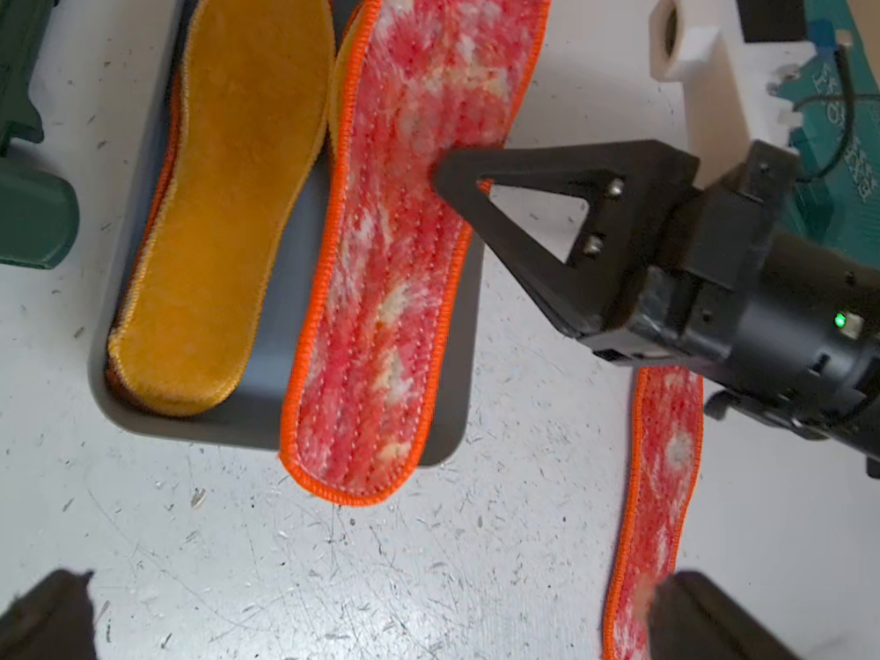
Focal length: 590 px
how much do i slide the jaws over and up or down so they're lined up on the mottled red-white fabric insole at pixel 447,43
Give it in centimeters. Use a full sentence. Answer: Relative to where the gripper currently aims, the mottled red-white fabric insole at pixel 447,43 lies 2.8 centimetres right and 5.6 centimetres up.
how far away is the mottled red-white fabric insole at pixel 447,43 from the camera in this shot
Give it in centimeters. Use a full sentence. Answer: The camera's distance to the mottled red-white fabric insole at pixel 447,43 comes out to 23.6 centimetres.
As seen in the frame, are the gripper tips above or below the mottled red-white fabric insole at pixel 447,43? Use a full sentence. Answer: In the frame, the gripper tips are below the mottled red-white fabric insole at pixel 447,43.
